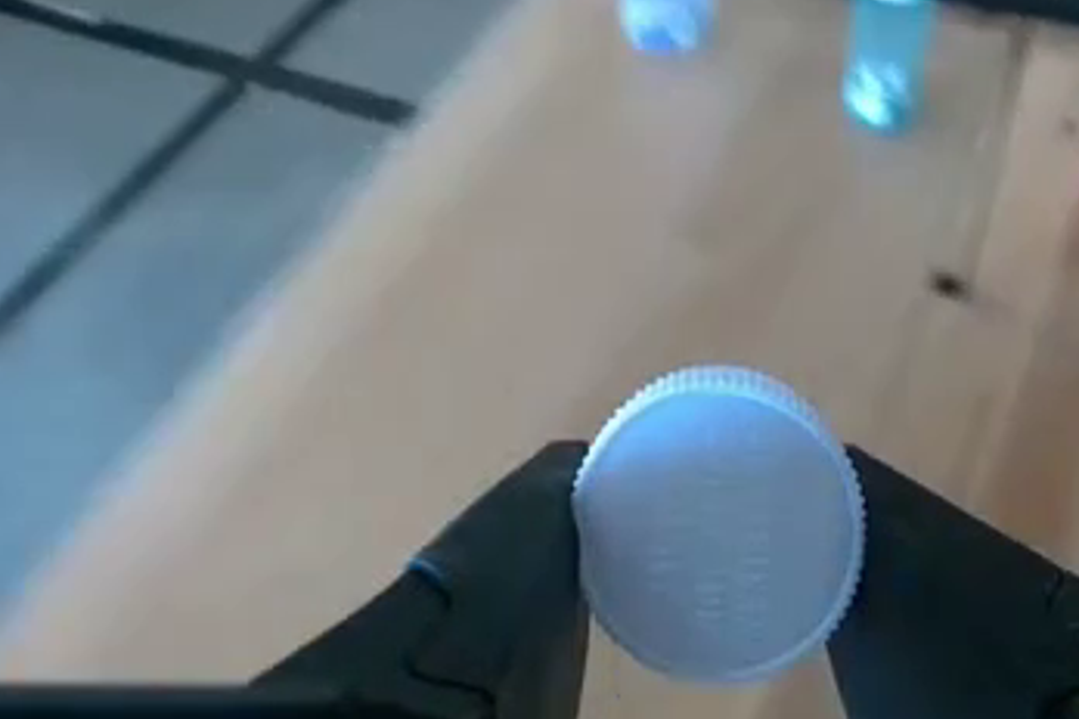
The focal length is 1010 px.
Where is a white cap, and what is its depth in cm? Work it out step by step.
Position in the image: (717, 522)
Opposite edges: (717, 367), (717, 680)
Size in pixels = 680 − 367 = 313 px
Real size ≈ 2.8 cm
Distance = focal length × real size ÷ size in pixels = 1010 × 2.8 ÷ 313 = 9.0 cm
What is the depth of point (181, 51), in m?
2.104
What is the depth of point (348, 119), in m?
1.878
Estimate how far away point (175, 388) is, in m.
1.512
